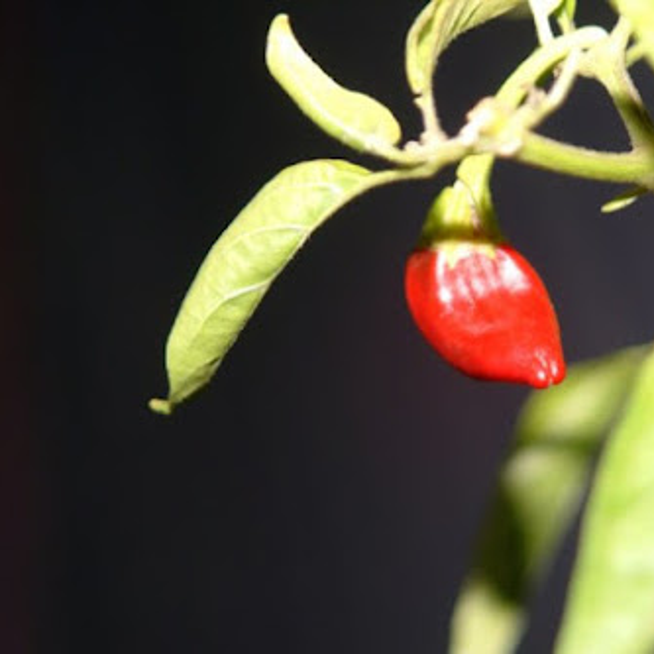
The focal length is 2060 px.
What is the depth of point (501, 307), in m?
0.264
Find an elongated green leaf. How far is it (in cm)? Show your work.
Pixel: (252, 266)
Edge pixels: (150, 405), (334, 162)
Apparent size = √((334 − 150)² + (405 − 162)²) = 305 px
True size ≈ 3.6 cm
Depth = focal length × true size ÷ apparent size = 2060 × 3.6 ÷ 305 = 24.3 cm
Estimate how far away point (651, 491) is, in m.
0.185
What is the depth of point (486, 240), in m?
0.267
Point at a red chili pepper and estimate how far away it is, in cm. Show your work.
Pixel: (486, 311)
Edge pixels: (413, 252), (564, 376)
Apparent size = √((564 − 413)² + (376 − 252)²) = 195 px
True size ≈ 2.5 cm
Depth = focal length × true size ÷ apparent size = 2060 × 2.5 ÷ 195 = 26.4 cm
